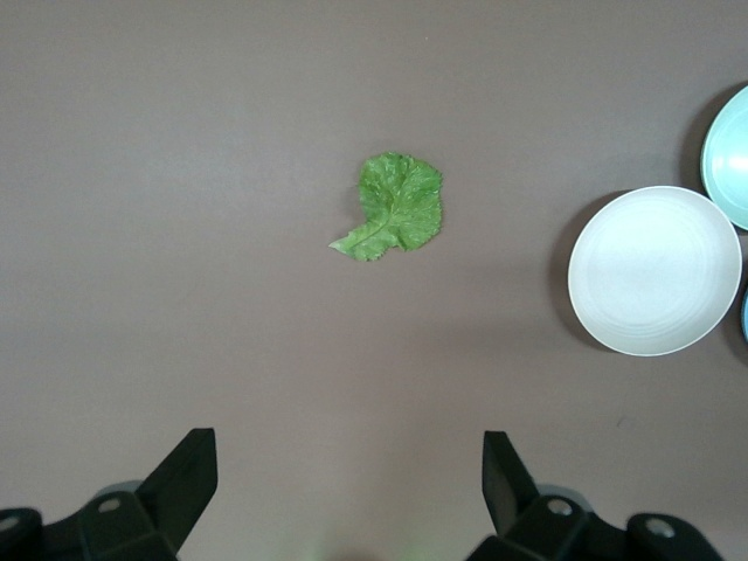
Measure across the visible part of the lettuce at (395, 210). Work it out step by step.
True size ≈ 14.2 cm
Edge pixels: (375, 260), (417, 159)
Size in pixels = √((417 − 375)² + (260 − 159)²) = 109 px
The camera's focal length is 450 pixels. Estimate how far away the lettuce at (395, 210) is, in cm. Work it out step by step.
Distance from the camera = focal length × true size ÷ size in pixels = 450 × 14.2 ÷ 109 = 58.6 cm
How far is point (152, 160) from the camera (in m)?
0.602
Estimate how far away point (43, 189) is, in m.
0.610
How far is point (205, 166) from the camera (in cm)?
60.2
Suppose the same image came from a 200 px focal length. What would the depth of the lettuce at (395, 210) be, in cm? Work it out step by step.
Distance from the camera = focal length × true size ÷ size in pixels = 200 × 14.2 ÷ 109 = 26.1 cm
